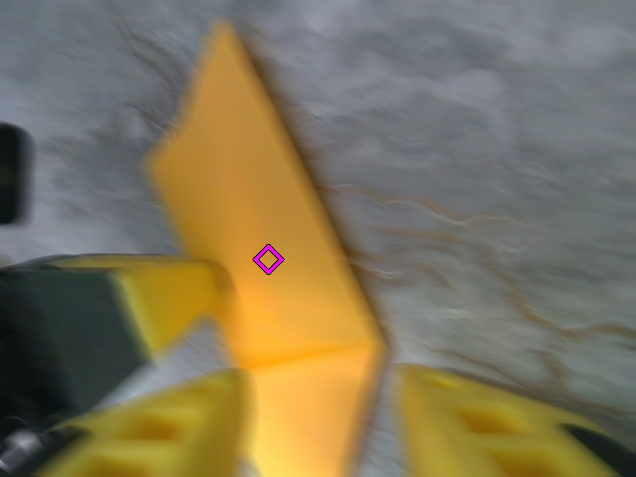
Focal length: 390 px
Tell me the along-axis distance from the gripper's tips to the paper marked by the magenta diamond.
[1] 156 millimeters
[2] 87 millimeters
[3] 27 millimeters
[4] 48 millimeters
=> 4
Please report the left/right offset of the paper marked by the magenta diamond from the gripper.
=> left 18 millimeters
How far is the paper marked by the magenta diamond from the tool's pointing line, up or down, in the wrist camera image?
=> up 9 millimeters
